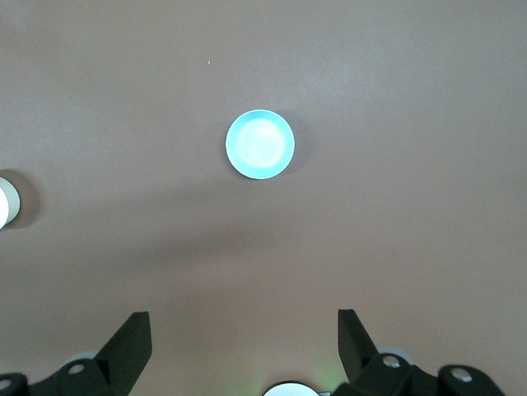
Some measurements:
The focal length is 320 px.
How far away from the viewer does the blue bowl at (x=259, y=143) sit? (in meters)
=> Depth: 0.586 m.
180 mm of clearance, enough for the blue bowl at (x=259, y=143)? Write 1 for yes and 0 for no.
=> 1
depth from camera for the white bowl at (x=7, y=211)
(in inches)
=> That's 23.2 in.
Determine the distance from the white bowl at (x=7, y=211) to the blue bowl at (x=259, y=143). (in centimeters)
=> My estimate is 48.7 cm.
